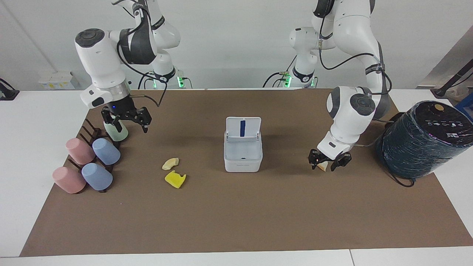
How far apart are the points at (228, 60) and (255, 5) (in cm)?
47.2
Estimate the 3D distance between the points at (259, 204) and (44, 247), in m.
0.757
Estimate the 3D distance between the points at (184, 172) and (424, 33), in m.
2.050
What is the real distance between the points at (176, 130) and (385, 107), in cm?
83.5
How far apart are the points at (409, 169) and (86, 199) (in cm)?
127.3
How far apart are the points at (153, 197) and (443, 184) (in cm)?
119.1
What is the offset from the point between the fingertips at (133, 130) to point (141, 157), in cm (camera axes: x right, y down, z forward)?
-4.5, 11.4, 18.0
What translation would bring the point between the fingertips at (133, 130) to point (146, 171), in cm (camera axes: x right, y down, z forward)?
-1.1, 16.7, 14.2
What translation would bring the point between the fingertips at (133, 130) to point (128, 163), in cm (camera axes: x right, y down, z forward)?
-9.5, 13.6, 16.3
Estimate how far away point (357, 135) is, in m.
0.667
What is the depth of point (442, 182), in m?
0.954
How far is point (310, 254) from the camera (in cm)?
77.7
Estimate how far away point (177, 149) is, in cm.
101.5
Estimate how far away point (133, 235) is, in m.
0.804
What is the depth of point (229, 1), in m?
1.475
